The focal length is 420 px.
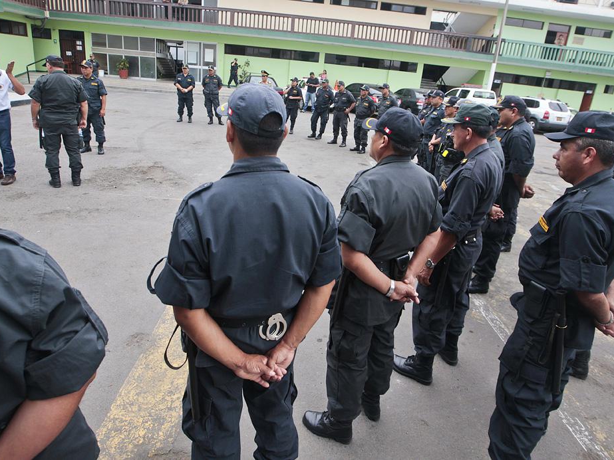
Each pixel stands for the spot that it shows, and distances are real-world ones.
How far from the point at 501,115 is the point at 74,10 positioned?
26037 mm

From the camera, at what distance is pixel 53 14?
2283 centimetres

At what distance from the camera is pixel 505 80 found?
26.9 meters

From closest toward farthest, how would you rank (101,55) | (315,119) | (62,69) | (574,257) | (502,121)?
(574,257) → (502,121) → (62,69) → (315,119) → (101,55)

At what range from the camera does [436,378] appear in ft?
10.5

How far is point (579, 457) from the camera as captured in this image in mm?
2580

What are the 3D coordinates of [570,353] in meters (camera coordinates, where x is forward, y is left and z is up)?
(2.32, -1.45, -0.68)

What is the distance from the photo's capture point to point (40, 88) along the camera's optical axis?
5.96 meters

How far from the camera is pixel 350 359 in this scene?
7.79 feet

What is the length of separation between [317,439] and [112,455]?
1140mm

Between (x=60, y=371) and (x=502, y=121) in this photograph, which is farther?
(x=502, y=121)

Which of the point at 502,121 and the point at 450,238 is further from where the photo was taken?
the point at 502,121

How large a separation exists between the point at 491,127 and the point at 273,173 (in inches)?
90.7

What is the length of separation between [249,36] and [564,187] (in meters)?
19.8

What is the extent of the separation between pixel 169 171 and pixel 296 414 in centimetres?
588

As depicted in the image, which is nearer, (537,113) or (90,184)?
(90,184)

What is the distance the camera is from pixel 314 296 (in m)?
1.80

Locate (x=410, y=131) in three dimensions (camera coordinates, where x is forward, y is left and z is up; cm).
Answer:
(227, -56, 53)

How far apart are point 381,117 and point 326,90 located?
1051 centimetres

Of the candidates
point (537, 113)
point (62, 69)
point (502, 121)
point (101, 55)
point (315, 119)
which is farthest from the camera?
point (101, 55)

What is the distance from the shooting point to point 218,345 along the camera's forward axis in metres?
1.60

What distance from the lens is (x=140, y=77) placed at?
979 inches

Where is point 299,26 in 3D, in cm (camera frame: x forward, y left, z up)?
(2461, 42, 1182)
